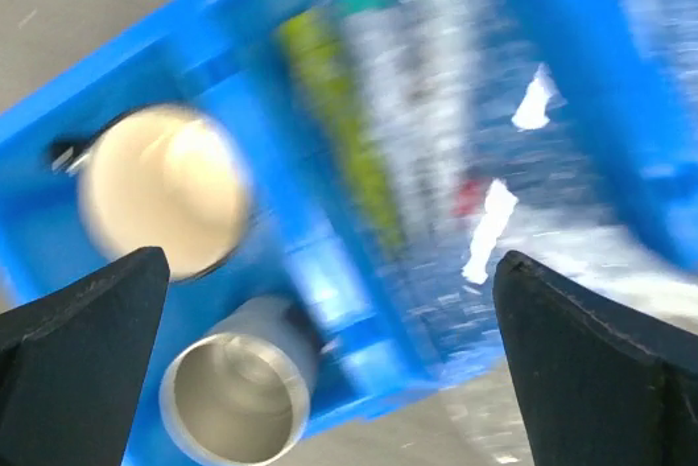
<question>Lateral shift needed to align the end effector with the grey metal cup seen at (239, 379)? A rough figure will do.</question>
<answer>Left: 2 inches.</answer>
<question>What's the along-axis gap between the gripper tips and the grey metal cup seen at (239, 379)? A rough figure will do.</question>
<answer>2 inches.</answer>
